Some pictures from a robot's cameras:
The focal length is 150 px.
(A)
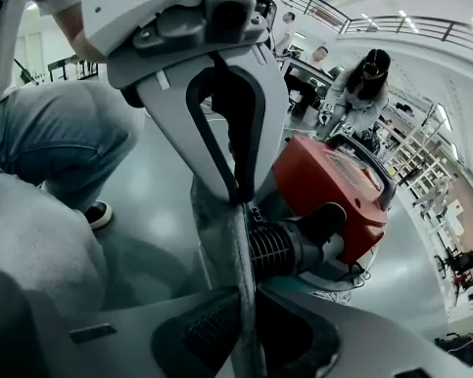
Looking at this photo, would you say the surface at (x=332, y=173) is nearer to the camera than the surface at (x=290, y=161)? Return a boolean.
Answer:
True
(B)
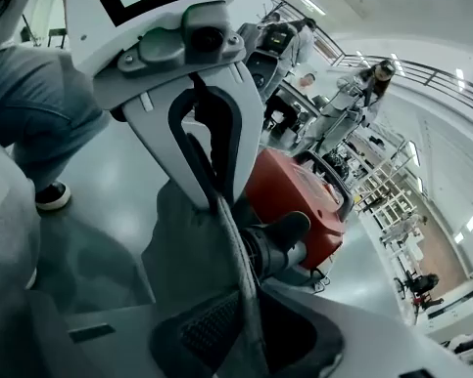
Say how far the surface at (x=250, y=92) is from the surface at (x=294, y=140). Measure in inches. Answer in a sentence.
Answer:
My estimate is 94.5 inches.
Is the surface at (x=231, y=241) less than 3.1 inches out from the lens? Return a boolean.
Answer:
False
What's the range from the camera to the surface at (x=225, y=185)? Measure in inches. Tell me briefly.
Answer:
Looks like 4.5 inches.
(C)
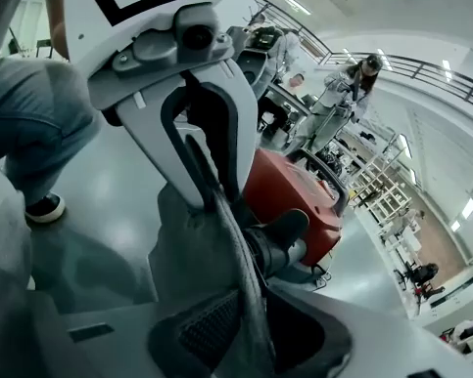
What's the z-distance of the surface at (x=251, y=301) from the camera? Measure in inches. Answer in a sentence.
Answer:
The depth is 3.2 inches.
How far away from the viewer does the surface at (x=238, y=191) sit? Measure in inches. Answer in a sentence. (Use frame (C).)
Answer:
It's about 4.5 inches away.
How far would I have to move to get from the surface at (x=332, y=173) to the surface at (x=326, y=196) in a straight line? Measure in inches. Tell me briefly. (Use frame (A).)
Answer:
Looks like 1.3 inches.
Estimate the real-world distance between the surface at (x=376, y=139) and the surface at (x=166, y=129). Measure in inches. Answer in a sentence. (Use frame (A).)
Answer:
They're about 114.6 inches apart.
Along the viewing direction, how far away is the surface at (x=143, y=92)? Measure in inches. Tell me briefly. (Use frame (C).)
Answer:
3.2 inches.
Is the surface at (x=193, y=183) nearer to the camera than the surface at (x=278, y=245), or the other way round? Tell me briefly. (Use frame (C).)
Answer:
The surface at (x=193, y=183), it seems.
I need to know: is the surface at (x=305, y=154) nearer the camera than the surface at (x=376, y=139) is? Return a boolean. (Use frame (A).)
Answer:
True
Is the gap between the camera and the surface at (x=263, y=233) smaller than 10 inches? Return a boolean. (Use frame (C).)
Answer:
True
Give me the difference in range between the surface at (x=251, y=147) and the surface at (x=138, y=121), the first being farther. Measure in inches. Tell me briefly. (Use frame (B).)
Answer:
Approximately 1.1 inches.
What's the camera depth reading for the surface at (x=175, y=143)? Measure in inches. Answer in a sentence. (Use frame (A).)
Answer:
It's roughly 3.5 inches from the lens.
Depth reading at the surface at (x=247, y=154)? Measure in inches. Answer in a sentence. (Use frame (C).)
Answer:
Its depth is about 4.5 inches.
